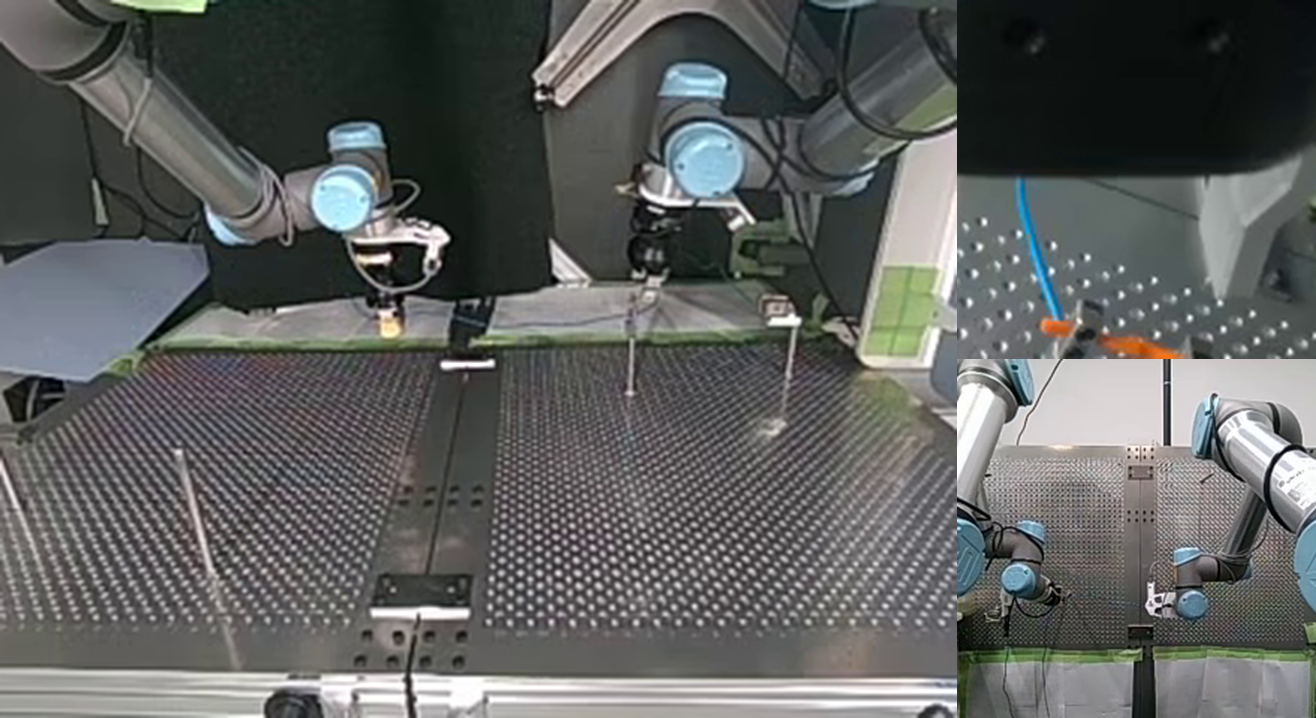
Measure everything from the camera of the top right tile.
point 1263,311 depth (from camera) = 18.9 inches
point 1314,311 z distance from camera = 19.8 inches
distance camera to point 1037,188 = 18.6 inches
point 1274,294 range from camera = 19.4 inches
camera range to point 1293,313 = 19.3 inches
sensor-to-point 1015,197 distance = 18.0 inches
line length point 1274,294 to point 1015,197 = 6.3 inches
viewer distance to point 1105,226 = 18.7 inches
